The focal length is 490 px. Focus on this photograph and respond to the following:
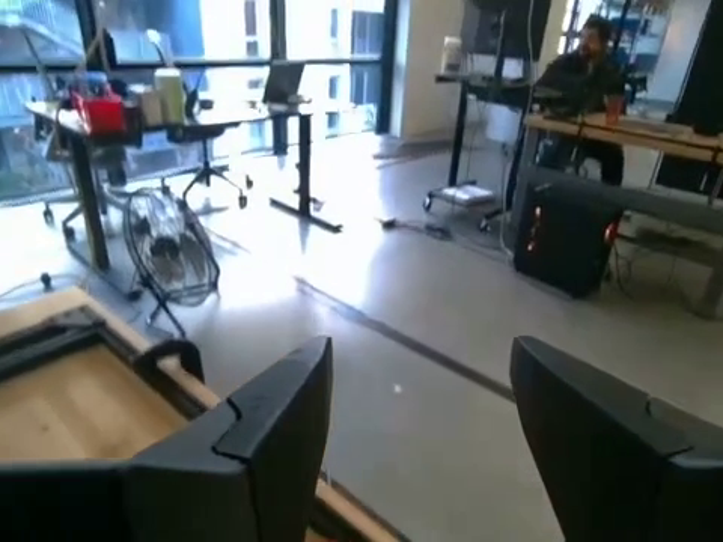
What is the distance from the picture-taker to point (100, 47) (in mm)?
2954

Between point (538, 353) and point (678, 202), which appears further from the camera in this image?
point (678, 202)

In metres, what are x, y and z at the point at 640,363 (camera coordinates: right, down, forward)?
(1.229, 0.407, 2.088)

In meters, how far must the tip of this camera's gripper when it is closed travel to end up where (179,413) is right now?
0.532

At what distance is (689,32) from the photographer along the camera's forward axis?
2.659 m

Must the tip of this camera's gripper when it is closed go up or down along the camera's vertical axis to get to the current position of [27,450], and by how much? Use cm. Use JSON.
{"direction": "down", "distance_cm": 16.7}

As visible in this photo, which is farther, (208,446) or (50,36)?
(50,36)

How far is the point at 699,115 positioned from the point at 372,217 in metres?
2.012

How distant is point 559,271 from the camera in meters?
2.648

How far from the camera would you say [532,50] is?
9.569 feet

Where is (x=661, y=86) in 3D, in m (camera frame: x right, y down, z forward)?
(1.799, -1.105, 2.836)

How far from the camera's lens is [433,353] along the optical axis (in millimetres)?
2048

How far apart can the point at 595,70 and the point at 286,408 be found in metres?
3.096

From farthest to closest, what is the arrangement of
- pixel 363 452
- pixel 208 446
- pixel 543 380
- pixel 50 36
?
pixel 50 36, pixel 363 452, pixel 543 380, pixel 208 446

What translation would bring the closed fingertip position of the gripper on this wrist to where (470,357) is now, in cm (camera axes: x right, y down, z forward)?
(44.7, 34.6, 193.6)

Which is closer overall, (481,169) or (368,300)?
(368,300)

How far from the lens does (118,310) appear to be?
2135 mm

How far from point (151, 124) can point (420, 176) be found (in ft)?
8.697

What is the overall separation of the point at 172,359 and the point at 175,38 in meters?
3.426

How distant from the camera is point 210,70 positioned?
3.627m

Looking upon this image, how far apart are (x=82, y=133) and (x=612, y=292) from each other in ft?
8.846

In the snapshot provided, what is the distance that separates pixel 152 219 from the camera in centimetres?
220.8

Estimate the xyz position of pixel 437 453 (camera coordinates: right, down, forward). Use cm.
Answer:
(24.7, 59.0, 156.4)

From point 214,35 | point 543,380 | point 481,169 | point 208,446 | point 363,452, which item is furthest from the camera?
point 481,169

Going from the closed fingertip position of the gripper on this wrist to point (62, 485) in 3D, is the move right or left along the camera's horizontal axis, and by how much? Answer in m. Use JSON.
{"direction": "left", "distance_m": 0.036}

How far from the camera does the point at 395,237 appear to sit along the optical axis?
3138 mm

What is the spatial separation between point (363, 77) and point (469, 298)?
3308 mm
